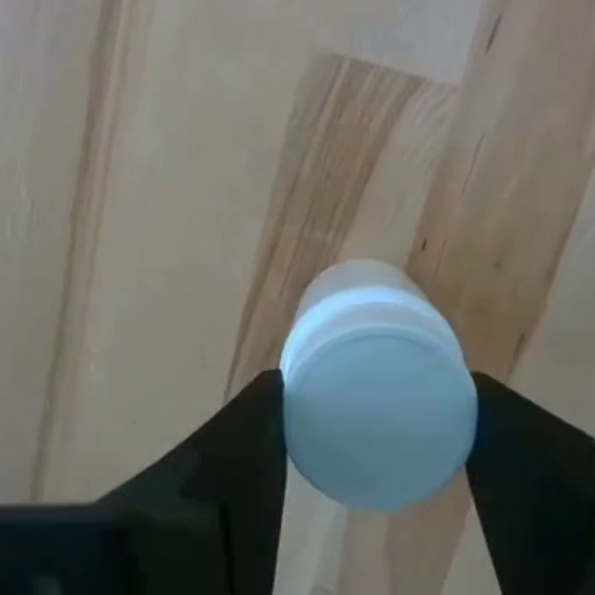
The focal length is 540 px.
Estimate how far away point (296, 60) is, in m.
0.149
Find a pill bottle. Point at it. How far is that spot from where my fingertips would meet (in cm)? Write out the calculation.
Where the fingertips would meet: pixel (374, 396), depth ≈ 11.0 cm
Pill bottle: pixel (380, 405), depth ≈ 9.5 cm
Ahead = object depth − fingertip depth = 9.5 − 11.0 = -1.5 cm
Right of the fingertips ≈ 0.0 cm
Down from the fingertips ≈ -0.1 cm
Straight-line distance = √(ahead² + right² + down²) = √((-1.5)² + 0.0² + (-0.1)²) = 1.5 cm
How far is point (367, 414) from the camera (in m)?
0.096
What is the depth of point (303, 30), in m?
0.147
